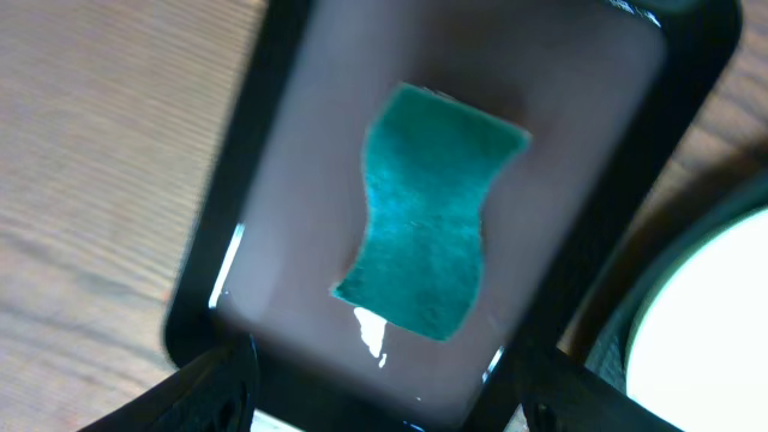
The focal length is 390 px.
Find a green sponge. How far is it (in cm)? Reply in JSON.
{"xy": [427, 228], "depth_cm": 19.5}
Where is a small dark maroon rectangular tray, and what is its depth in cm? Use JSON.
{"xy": [300, 180], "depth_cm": 22.6}
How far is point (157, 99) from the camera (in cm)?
22.9
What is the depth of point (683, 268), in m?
0.20
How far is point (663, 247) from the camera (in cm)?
21.2
